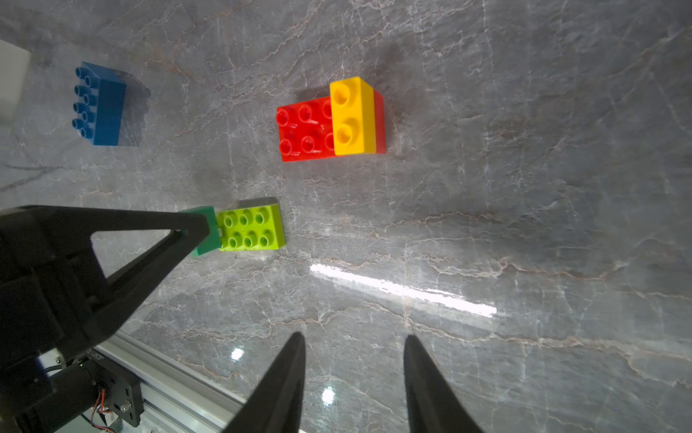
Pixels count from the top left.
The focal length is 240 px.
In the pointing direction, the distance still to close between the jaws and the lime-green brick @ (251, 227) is 0.099 metres.
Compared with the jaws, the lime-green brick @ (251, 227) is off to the left.
